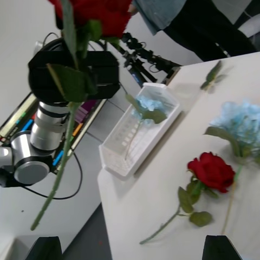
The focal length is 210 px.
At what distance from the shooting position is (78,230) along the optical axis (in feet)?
9.29

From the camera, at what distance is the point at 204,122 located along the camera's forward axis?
625 mm

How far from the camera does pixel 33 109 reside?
204.2 centimetres

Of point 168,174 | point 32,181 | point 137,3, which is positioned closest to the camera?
point 32,181

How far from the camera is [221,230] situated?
380mm

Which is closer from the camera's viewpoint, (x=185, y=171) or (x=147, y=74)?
(x=185, y=171)

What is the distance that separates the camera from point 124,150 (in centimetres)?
100.6

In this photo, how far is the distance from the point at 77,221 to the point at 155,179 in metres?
2.51

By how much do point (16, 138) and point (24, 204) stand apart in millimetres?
2402

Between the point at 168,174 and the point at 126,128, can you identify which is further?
the point at 126,128

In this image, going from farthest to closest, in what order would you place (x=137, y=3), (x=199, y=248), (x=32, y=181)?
(x=137, y=3) > (x=32, y=181) > (x=199, y=248)

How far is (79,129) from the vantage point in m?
2.15

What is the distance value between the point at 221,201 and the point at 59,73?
0.38 m

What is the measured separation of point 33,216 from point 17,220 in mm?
199

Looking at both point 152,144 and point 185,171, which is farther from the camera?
point 152,144

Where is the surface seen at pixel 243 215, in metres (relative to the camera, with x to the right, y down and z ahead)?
(0.197, 0.150, 0.365)

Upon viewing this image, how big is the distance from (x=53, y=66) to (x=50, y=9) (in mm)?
2352

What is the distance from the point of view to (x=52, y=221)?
2.70 m

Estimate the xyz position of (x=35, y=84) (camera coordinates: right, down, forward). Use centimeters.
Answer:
(-12.1, -5.7, 27.0)

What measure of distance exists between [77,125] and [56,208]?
1.23 m

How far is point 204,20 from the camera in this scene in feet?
4.81

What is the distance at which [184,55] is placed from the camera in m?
2.60

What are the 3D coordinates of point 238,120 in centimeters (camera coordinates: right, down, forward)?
(20.7, -1.9, 40.8)
